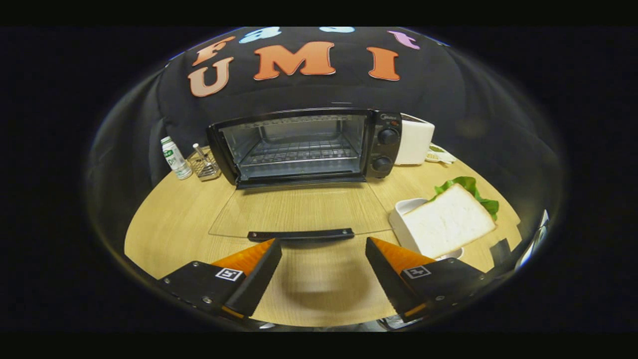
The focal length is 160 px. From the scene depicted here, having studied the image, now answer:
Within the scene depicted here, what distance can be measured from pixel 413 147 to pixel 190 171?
76.2 centimetres

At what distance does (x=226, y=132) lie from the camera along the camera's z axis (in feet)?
0.863

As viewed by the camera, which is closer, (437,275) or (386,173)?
(437,275)

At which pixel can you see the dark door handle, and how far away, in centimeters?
(300, 234), 22.7 centimeters

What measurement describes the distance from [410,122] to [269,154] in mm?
371

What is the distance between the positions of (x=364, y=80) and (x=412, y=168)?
0.503 meters

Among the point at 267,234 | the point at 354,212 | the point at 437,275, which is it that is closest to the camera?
the point at 437,275

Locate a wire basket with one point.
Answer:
(204,163)

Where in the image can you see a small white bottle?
(176, 158)

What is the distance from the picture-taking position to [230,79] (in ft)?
1.668

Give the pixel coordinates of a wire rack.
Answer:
[299, 152]

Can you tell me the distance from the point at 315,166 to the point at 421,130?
0.285m

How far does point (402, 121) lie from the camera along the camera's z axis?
0.325 meters

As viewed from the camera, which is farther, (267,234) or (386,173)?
(386,173)

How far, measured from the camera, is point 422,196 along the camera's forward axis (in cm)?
31.1

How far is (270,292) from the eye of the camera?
169 mm

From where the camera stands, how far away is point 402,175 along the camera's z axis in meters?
0.385

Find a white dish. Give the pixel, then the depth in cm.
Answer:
(403, 209), 25.2 cm

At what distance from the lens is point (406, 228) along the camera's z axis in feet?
0.662

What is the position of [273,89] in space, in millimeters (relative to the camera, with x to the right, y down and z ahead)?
(-222, -492, 584)

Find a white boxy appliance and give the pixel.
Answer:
(414, 140)

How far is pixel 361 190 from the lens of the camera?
0.348 m

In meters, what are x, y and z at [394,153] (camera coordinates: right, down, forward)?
(0.142, -0.074, 0.298)
